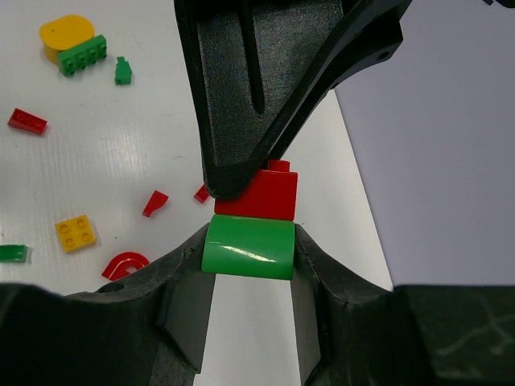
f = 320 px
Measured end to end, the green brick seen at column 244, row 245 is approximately 3.2 centimetres.
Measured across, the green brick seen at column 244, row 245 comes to 2.2 centimetres.
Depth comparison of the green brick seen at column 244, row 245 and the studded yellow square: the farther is the studded yellow square.
